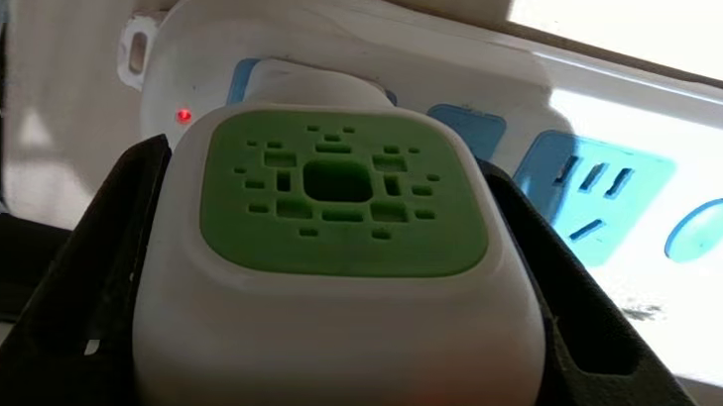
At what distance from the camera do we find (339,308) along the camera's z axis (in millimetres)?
73

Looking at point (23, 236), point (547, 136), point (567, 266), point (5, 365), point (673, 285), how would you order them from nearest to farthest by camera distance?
point (5, 365) → point (567, 266) → point (547, 136) → point (673, 285) → point (23, 236)

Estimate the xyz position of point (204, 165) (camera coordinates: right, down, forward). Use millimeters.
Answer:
(-22, -5, 86)

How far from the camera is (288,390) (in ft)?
0.233

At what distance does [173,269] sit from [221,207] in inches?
0.42

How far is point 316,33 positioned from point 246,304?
8.1 centimetres

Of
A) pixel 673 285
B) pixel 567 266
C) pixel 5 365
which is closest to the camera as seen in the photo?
pixel 5 365

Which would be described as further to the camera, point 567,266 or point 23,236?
point 23,236

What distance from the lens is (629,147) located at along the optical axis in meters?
0.175

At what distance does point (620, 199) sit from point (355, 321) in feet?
0.436

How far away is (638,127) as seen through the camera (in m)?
0.171

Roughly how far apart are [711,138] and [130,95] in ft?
0.497

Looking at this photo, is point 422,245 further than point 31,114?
No

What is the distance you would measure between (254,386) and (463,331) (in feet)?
0.081

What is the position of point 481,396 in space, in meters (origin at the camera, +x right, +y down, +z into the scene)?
(0.013, 0.022, 0.076)

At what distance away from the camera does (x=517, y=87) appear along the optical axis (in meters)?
0.156

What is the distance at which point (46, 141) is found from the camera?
17.4cm

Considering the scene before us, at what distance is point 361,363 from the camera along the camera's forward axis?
0.072 m

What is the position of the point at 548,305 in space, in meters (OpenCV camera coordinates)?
(0.025, 0.014, 0.095)

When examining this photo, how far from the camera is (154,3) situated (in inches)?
6.08

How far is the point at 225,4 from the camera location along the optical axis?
133 millimetres

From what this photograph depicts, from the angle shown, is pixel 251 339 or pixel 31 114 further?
pixel 31 114
